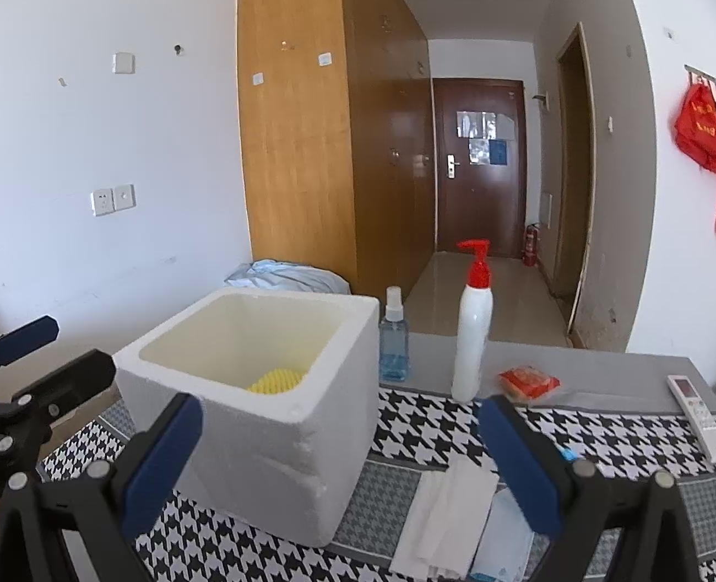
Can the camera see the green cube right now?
no

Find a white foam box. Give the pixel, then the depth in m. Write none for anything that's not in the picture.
(x=262, y=410), 0.169m

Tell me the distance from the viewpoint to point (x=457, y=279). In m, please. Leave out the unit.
2.979

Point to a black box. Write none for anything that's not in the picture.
none

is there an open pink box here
no

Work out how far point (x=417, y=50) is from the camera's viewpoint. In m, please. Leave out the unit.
2.474

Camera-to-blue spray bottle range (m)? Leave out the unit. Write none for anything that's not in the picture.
0.442

